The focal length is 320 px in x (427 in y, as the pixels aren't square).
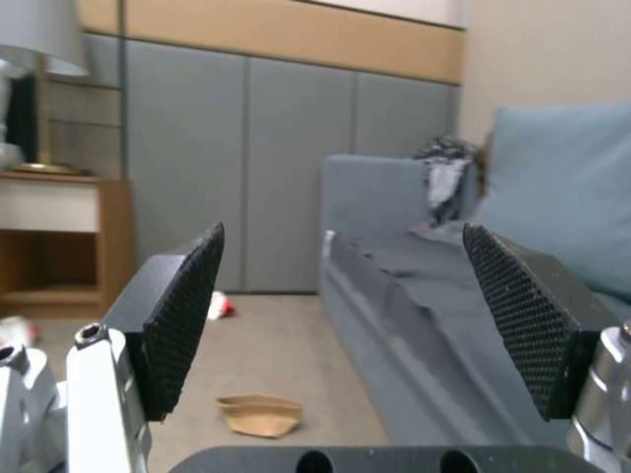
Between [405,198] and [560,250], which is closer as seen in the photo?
[560,250]

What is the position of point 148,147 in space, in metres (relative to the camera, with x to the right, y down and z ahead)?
(-0.776, -0.311, 1.488)

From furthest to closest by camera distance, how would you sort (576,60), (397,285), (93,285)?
1. (93,285)
2. (576,60)
3. (397,285)

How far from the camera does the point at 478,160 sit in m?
1.313

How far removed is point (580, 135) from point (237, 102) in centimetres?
130.0

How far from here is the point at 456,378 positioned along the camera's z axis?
0.482m

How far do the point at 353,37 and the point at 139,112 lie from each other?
1.046m

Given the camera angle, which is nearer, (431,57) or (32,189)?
(32,189)

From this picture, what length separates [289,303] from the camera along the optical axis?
1.505m

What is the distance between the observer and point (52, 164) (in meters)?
1.311

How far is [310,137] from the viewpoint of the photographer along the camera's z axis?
1585mm

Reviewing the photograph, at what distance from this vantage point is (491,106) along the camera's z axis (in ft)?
4.724

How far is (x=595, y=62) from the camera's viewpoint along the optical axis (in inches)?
39.83

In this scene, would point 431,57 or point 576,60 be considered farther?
point 431,57

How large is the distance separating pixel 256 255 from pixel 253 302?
214 millimetres

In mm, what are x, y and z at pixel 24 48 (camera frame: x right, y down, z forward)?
(-1034, -501, 1138)

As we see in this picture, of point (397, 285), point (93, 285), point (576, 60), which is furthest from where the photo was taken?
point (93, 285)

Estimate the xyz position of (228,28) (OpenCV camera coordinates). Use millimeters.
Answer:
(-401, -719, 1471)

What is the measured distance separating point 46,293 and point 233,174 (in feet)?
2.767

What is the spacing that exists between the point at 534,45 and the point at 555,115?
446 mm

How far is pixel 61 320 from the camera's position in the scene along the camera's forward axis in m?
1.247

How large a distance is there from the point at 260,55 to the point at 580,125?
4.088 feet

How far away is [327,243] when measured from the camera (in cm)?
127.7
